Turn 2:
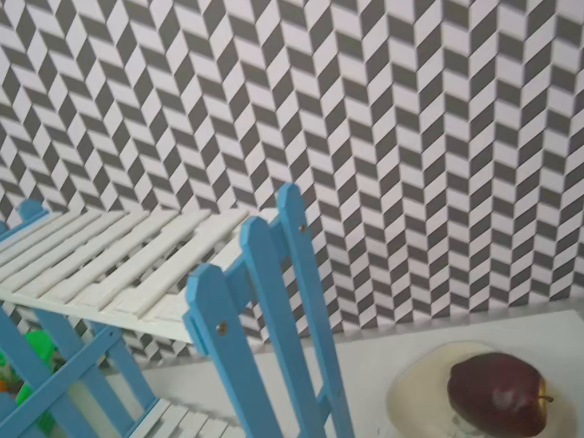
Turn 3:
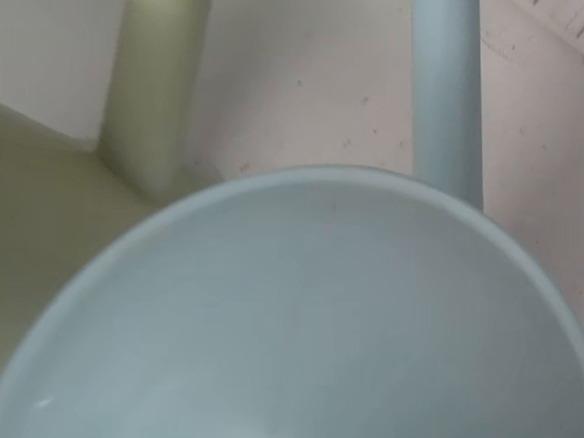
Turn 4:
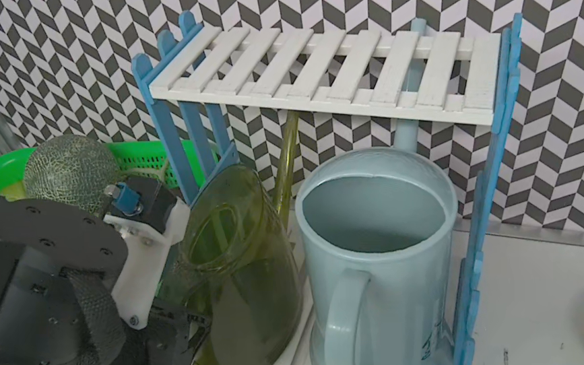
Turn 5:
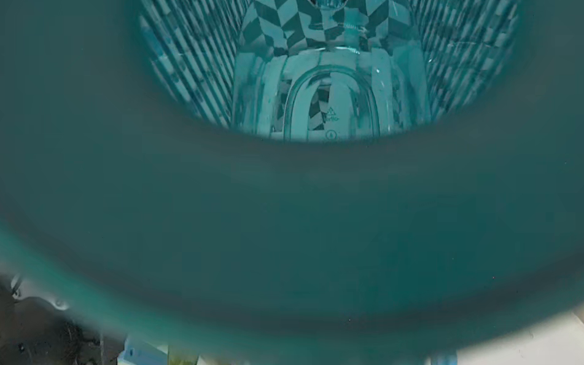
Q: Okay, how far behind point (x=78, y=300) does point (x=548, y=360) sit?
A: 38.3 cm
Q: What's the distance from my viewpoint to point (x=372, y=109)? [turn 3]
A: 33.5 cm
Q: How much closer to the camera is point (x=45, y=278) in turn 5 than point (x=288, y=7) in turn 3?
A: 30.5 cm
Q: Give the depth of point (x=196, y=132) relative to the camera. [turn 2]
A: 42.2 cm
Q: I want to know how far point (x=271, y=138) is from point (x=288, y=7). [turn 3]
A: 7.7 cm
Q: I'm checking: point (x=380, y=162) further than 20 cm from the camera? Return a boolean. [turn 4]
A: True
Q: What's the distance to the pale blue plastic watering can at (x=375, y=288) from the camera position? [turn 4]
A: 30.4 cm
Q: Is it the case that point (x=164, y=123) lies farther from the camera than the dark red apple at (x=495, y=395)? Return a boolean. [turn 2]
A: True
